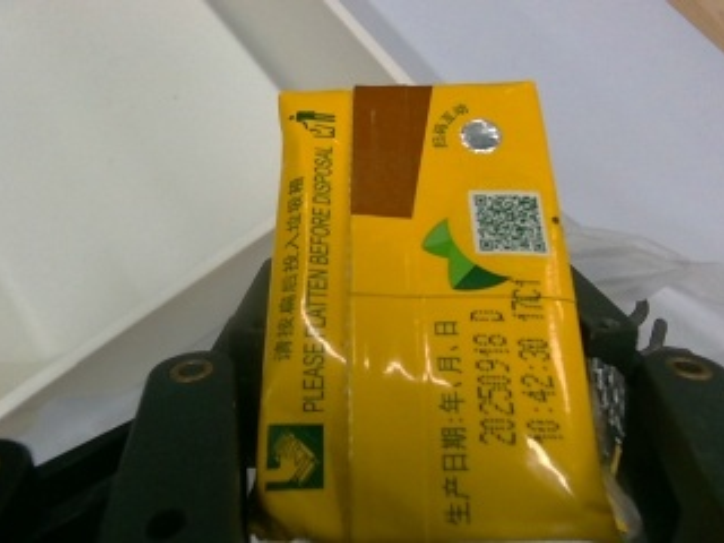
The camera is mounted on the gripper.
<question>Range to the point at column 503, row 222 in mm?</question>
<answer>77</answer>
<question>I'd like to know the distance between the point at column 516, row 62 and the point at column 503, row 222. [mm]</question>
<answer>233</answer>
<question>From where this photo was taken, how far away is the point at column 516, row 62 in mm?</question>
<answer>272</answer>
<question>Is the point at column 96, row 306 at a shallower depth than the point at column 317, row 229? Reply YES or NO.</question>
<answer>NO</answer>
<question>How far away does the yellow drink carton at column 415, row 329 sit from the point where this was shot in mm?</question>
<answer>72</answer>
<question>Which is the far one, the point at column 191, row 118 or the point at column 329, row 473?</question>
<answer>point at column 191, row 118</answer>
